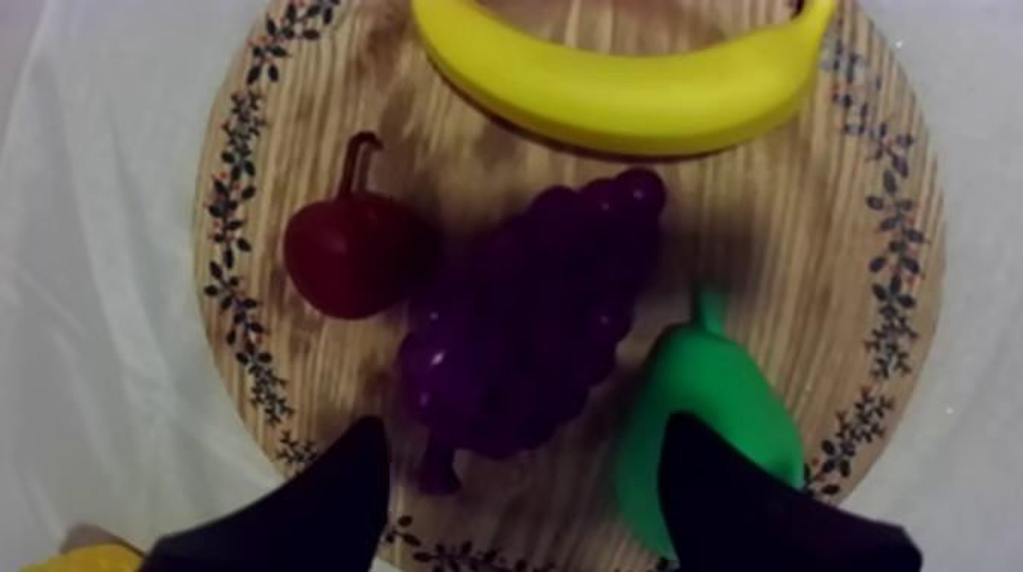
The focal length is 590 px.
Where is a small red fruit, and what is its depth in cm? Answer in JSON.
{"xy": [352, 251], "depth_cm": 20.2}
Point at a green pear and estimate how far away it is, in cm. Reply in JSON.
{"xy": [717, 382], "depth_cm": 19.0}
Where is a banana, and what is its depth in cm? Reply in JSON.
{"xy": [624, 85], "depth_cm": 19.0}
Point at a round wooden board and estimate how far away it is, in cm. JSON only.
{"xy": [267, 381], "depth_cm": 26.2}
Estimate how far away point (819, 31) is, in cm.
17.9
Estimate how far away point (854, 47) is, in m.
0.186
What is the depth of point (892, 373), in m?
0.202
